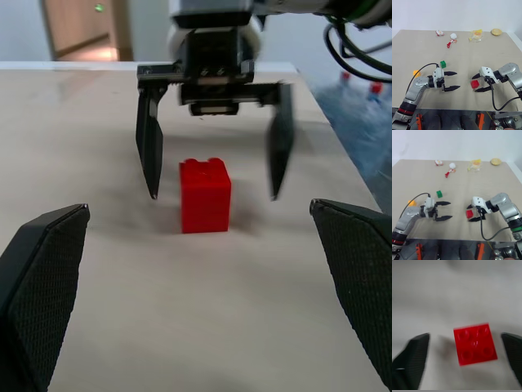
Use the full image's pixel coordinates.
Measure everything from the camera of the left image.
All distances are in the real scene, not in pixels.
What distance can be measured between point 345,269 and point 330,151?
10.01 inches

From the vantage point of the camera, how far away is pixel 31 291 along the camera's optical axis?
2.39 inches

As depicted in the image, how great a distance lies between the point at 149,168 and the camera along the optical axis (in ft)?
0.711

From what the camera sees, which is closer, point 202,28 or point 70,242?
point 70,242

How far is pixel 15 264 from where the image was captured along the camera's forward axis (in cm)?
6.2

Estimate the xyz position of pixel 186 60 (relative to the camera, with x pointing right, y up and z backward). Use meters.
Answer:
(-0.007, 0.086, -0.205)

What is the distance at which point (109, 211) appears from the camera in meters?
0.229

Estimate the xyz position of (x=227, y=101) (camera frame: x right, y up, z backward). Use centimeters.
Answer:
(2.3, 6.9, -23.6)

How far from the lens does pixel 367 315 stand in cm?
7.7

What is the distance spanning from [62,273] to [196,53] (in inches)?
6.60

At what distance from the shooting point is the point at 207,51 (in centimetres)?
20.0

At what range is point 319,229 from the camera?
101mm

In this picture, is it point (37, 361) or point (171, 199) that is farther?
point (171, 199)

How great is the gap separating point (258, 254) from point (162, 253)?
58mm

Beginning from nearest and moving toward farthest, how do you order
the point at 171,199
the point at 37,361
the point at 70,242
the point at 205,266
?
the point at 37,361 → the point at 70,242 → the point at 205,266 → the point at 171,199

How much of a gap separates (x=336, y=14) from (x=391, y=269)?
0.888ft

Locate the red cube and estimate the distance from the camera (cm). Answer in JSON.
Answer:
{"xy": [205, 196], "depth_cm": 19.6}

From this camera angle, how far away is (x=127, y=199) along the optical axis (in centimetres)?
24.1
